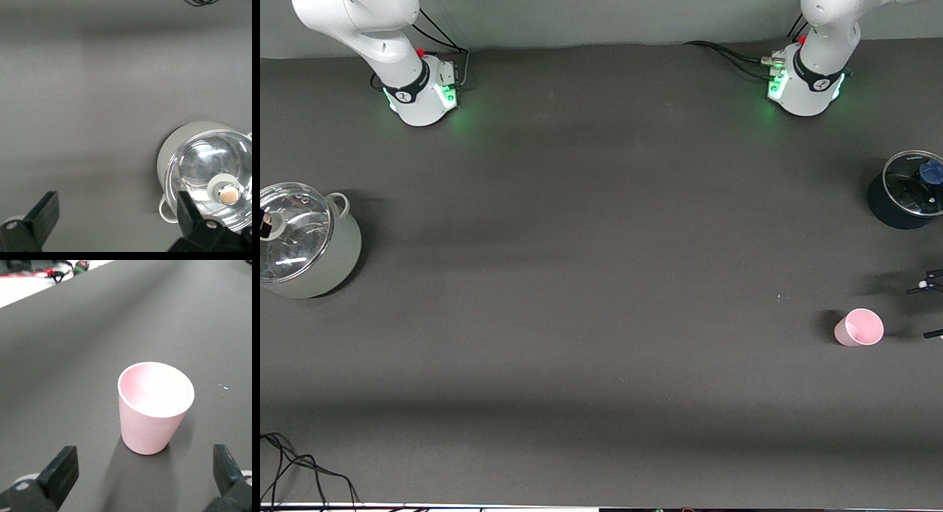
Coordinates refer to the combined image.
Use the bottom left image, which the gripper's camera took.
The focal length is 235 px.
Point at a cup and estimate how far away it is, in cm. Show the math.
Location: (155, 407)
Edges: (155, 362), (159, 451)
Apparent span = sqrt((159 - 155)**2 + (451 - 362)**2) = 89 px
True span ~ 9.9 cm
Depth = focal length * true span / apparent span = 235 * 9.9 / 89 = 26.1 cm
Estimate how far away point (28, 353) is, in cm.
35.2
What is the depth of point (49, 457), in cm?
23.8
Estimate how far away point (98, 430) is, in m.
0.275
